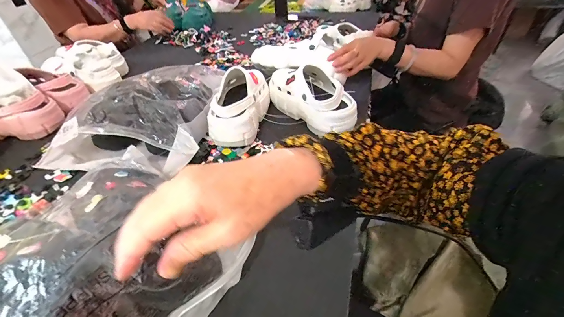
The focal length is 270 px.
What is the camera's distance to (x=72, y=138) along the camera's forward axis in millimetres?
519

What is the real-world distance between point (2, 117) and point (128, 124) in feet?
1.242

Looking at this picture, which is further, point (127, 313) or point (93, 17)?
point (93, 17)

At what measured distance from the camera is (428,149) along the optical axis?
292mm

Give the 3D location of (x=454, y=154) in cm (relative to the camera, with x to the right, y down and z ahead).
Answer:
(17.1, -0.4, 27.1)

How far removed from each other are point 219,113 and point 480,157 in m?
0.418

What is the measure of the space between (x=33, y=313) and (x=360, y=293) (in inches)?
29.84

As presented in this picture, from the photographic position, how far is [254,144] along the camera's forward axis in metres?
0.578

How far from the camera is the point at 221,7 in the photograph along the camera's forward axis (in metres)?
2.347

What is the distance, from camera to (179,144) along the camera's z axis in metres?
0.492

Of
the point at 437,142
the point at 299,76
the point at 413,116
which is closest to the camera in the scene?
the point at 437,142

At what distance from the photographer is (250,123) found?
53.6 centimetres

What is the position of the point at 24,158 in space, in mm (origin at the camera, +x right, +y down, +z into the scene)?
(-565, 0, 604)

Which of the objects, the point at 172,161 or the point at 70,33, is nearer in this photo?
the point at 172,161

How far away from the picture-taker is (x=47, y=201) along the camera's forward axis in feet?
1.587

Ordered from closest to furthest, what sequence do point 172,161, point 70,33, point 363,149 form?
1. point 363,149
2. point 172,161
3. point 70,33

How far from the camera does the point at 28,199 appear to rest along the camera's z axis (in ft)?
1.626

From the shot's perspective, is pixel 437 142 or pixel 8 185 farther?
pixel 8 185

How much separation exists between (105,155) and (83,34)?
101.6 cm

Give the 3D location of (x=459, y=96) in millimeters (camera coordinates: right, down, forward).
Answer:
(546, -189, 845)

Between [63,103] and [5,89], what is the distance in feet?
0.354

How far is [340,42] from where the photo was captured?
0.879 meters

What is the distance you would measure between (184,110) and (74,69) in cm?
51.0
